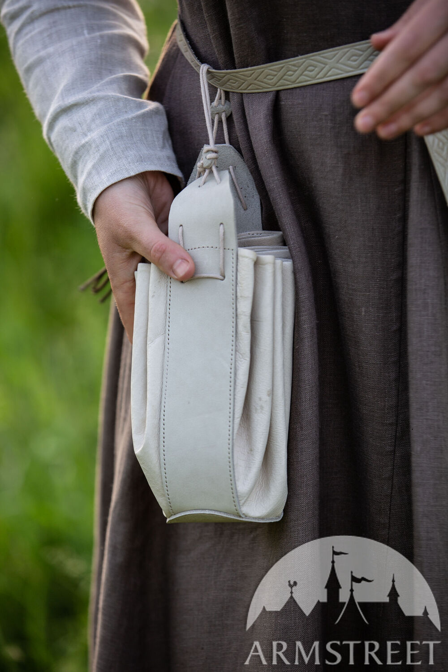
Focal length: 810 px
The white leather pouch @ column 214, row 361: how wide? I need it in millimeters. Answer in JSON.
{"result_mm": 123}
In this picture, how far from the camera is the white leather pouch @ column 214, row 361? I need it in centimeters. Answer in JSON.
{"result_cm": 63.3}
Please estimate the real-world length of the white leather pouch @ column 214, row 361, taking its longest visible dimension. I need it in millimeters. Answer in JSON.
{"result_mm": 295}
